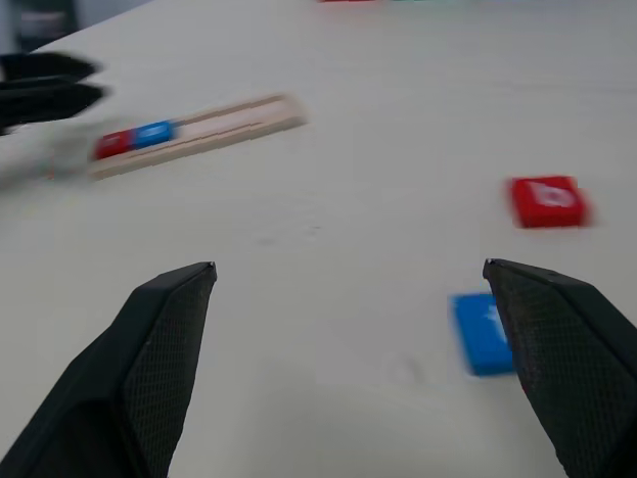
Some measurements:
Operator: Quick one: depth of the spot at pixel [242, 129]?
Robot: 0.329 m
Operator: In three-dimensional space, how far apart are the spot at pixel [242, 129] and the spot at pixel [541, 318]?
Robot: 0.291 m
Operator: how far away is the spot at pixel [533, 274] from the camera in this shot
Robot: 0.084 m
Operator: 0.81 m: is the spot at pixel [286, 102] farther than that from the camera?
Robot: No
Operator: Any idea how far the spot at pixel [465, 382] is from the spot at pixel [453, 331]?
Robot: 0.024 m
Operator: Hey, which is nearer the camera, the spot at pixel [465, 382] or the spot at pixel [541, 318]?
Robot: The spot at pixel [541, 318]
Operator: Guess how far the spot at pixel [453, 331] is from the lens.
Robot: 0.173 m
